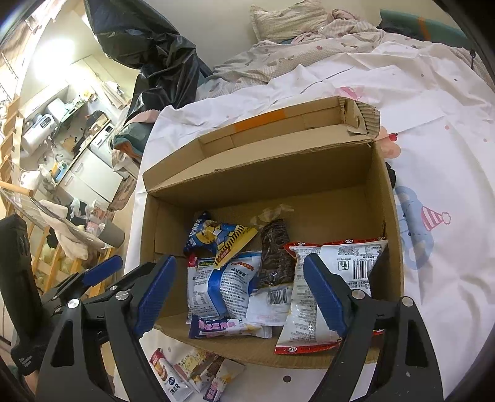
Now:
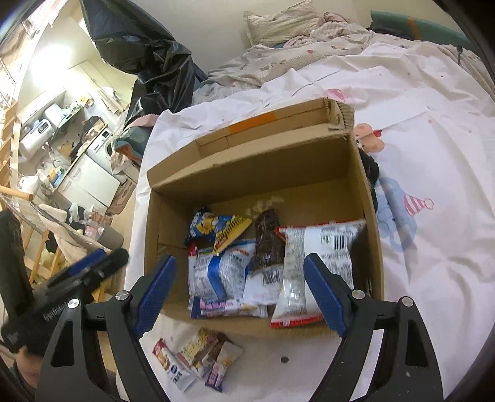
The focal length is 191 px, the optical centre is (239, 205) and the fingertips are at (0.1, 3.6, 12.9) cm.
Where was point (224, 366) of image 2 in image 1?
[224, 382]
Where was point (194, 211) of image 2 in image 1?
[194, 217]
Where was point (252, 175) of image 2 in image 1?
[259, 182]
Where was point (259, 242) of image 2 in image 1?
[265, 256]
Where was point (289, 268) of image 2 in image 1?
[299, 291]
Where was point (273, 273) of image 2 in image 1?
[280, 293]
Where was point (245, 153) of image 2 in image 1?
[252, 159]
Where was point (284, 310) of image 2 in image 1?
[291, 336]
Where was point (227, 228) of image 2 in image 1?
[230, 239]
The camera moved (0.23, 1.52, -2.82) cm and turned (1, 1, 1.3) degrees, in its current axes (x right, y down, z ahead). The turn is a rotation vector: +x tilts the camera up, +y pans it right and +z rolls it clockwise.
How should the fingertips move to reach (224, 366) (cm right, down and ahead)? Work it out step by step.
Same point in image 1: (224, 382)
Lens distortion: too large to triangulate
Depth ≈ 18.8 cm
Right of the camera ≈ -2.0 cm
Down from the camera ≈ 21.6 cm
From the fingertips = (right, down, depth) − fingertips = (-2.0, 21.6, 18.8) − (0.1, 3.6, 12.9) = (-2.1, 18.0, 5.9) cm
Would closing now pinch that exact spot? no
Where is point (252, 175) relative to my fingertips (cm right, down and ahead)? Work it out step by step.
Same point in image 1: (259, 182)
Lens distortion: small
Corrected for the turn = (259, 182) rotated by (-1, -1, -1.3) degrees = (255, 185)
Shift in y = 185 − 175 = 10 px
Pixels from centre = 185 − 205 = -20 px
Depth = (focal length × move down − pixels from centre × move ahead) / shift = (191 × 1.52 − (-20) × (-2.82)) / 10 = (290.32 − 56.4) / 10 = 233.92 / 10 = 23.4 cm
Right of the camera = (x − centre x) × depth / focal length = (252 − 239) × 23.4 / 191 = 1.6 cm
Down from the camera = (y − centre y) × depth / focal length = (175 − 205) × 23.4 / 191 = -3.7 cm
From the fingertips = (right, down, depth) − fingertips = (1.6, -3.7, 23.4) − (0.1, 3.6, 12.9) = (1.5, -7.3, 10.5) cm
Would closing now pinch that exact spot? no
